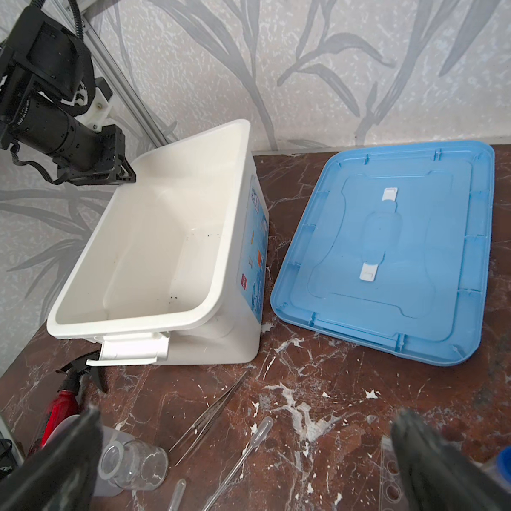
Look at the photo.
Question: If the arm must stay on the far side of the blue lid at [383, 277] from the plastic pipette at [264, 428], which side of the blue lid should it be on, right or left?
A: left
B: right
Answer: B

Question: If the plastic pipette is dragged toward the blue lid, which side of the plastic pipette trails, right or left?
A: right
B: left
Answer: B

Question: Treated as a south-up map, would the blue lid lie to the north of the plastic pipette?
A: no
B: yes
Answer: A

